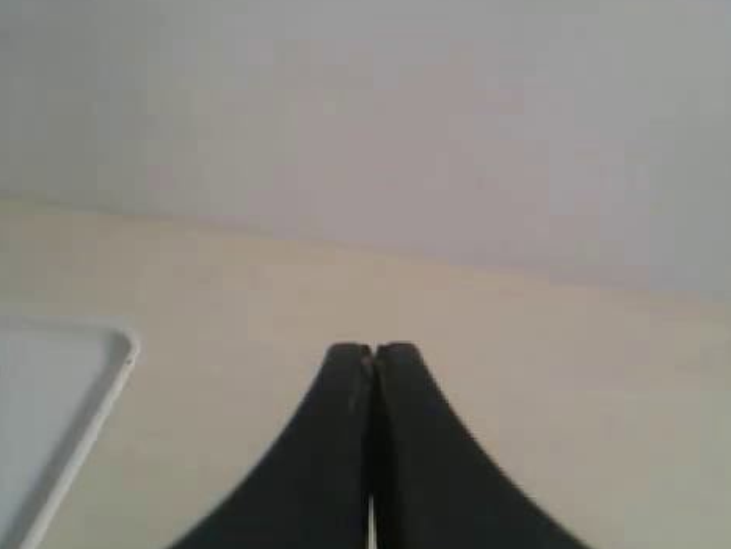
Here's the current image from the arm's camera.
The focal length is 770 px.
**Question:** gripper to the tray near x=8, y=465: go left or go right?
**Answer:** left

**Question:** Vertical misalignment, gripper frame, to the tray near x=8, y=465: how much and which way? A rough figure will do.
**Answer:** down: 20 cm

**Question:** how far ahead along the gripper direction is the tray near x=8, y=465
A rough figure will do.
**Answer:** approximately 22 cm

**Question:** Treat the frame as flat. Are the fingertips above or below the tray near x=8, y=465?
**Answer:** above

